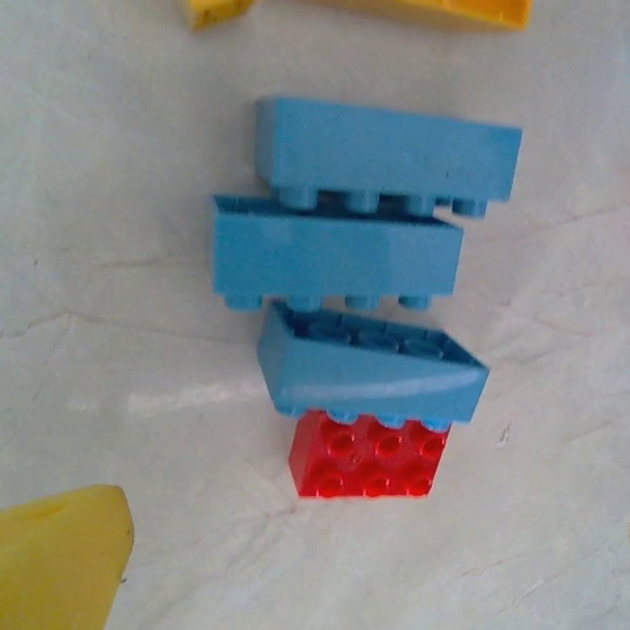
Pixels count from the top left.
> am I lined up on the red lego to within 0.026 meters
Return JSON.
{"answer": false}
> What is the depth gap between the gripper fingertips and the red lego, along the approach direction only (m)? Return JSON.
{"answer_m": 0.061}
